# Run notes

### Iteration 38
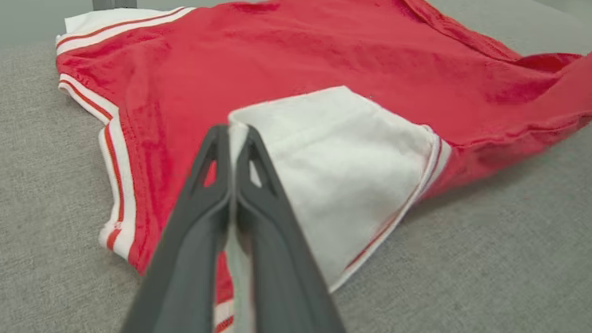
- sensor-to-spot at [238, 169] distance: 3.4 in
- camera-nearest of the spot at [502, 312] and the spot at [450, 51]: the spot at [502, 312]
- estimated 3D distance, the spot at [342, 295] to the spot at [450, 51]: 10.6 in
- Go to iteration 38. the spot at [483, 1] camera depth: 22.4 in
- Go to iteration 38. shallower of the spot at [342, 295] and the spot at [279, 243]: the spot at [279, 243]

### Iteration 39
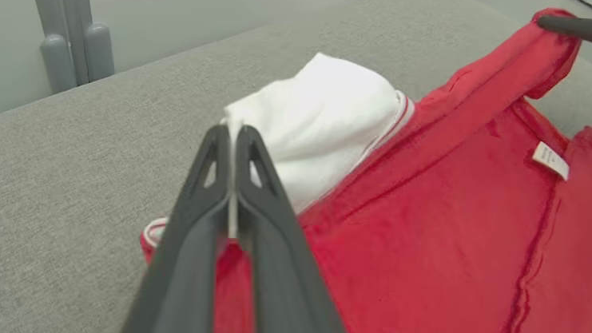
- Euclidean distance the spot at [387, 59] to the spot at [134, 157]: 12.1 in
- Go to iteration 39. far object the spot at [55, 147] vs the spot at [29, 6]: the spot at [29, 6]
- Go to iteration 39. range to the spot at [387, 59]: 18.0 in

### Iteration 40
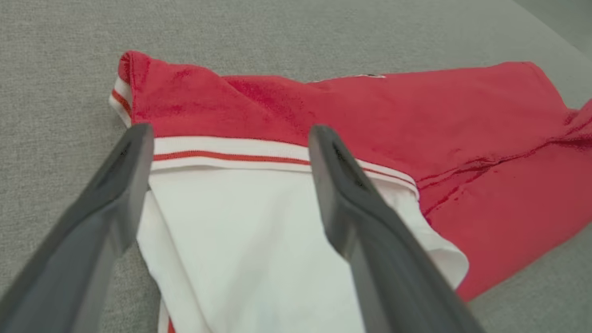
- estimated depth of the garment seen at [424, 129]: 11.5 in
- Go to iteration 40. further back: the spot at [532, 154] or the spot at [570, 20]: the spot at [570, 20]
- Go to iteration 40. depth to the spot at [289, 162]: 8.9 in
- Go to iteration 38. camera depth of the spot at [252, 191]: 3.2 in
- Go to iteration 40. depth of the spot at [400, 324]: 2.8 in
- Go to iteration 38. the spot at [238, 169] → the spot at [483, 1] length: 23.6 in
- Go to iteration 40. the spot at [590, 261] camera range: 12.9 in
